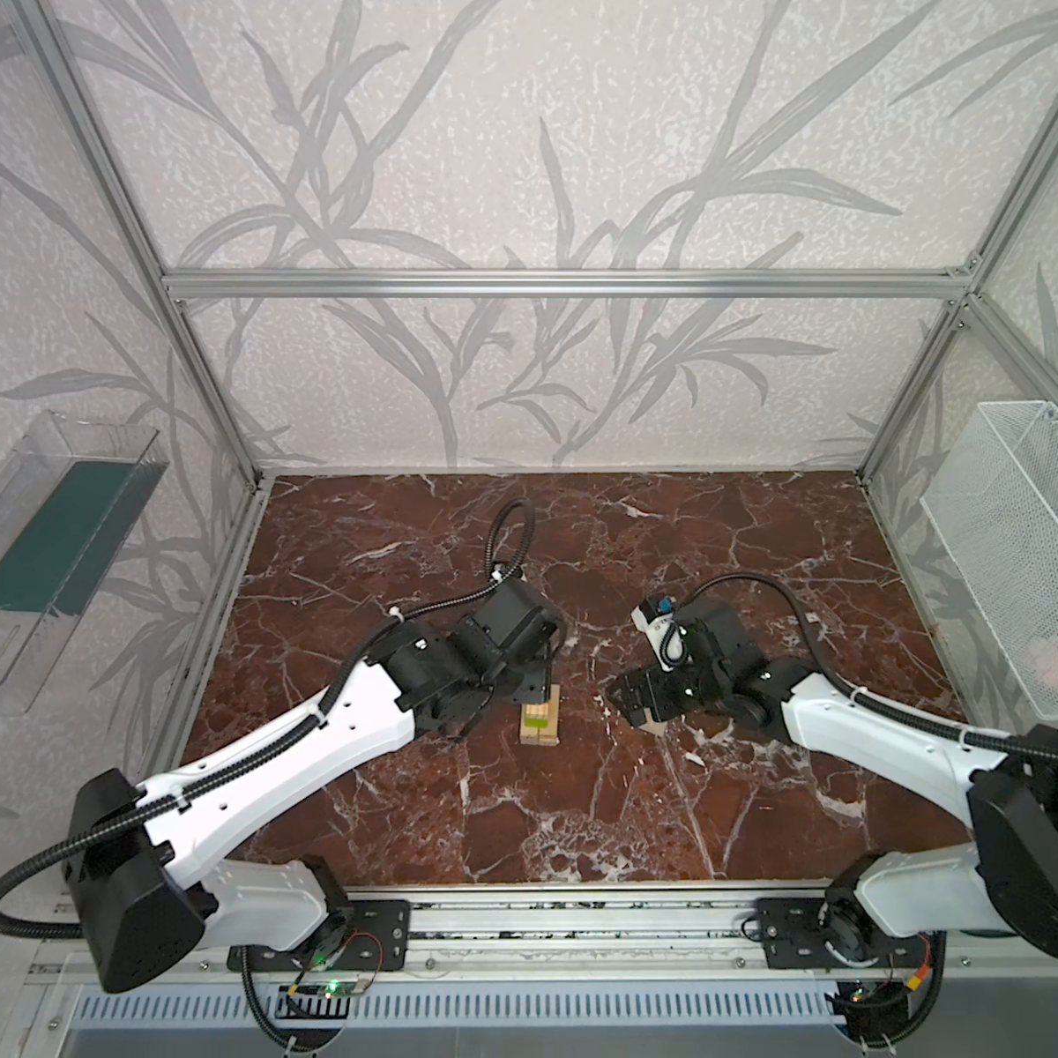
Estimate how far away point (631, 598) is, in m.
1.065
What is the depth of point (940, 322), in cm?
102.8
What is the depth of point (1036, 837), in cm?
42.9
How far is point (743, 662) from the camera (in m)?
0.690
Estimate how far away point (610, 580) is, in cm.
108.4
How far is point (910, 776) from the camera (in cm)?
51.7
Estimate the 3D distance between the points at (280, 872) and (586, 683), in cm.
48.4
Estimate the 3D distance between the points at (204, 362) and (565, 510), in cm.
65.5
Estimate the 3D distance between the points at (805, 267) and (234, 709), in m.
1.068
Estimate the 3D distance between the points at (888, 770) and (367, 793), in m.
0.627
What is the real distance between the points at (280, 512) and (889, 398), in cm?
111.6
